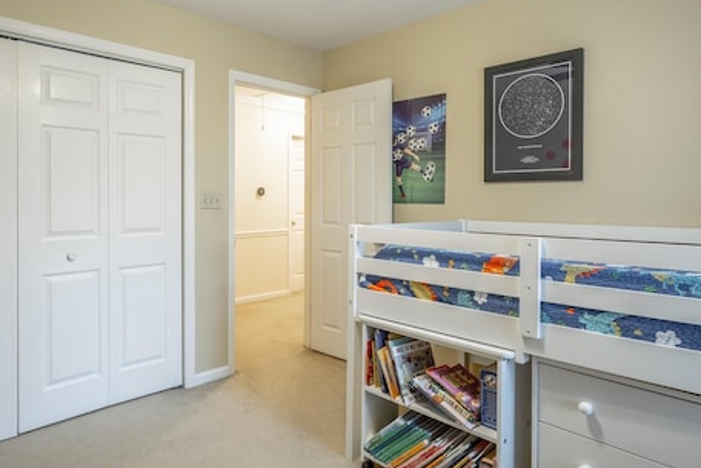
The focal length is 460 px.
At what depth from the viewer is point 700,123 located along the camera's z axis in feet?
7.00

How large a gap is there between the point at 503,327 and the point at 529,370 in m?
0.26

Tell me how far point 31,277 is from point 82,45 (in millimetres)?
1264

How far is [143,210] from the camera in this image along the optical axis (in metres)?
2.70

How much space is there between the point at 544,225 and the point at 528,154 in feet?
1.34

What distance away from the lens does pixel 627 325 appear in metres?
1.45

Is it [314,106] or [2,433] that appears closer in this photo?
[2,433]

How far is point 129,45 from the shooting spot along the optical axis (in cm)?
256

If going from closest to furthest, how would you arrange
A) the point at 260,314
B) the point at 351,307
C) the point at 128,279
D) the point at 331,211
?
the point at 351,307 → the point at 128,279 → the point at 331,211 → the point at 260,314

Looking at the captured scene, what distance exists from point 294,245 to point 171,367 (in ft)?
10.3

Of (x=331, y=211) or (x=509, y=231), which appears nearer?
(x=509, y=231)

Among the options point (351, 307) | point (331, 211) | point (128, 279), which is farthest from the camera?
point (331, 211)

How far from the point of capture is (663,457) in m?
1.44

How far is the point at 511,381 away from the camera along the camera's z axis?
172 centimetres

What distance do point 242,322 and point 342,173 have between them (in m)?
2.03

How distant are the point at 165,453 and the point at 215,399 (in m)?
0.60

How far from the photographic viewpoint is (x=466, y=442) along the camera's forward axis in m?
1.93

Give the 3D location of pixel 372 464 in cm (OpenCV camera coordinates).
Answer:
(9, 104, 216)

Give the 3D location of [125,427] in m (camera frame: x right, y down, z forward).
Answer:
(-1.20, 1.03, 2.43)

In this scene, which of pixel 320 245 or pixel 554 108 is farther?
pixel 320 245

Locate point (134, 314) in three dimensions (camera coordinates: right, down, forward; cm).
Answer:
(-130, 48, 272)

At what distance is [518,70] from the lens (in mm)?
2621

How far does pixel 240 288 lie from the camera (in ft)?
17.5
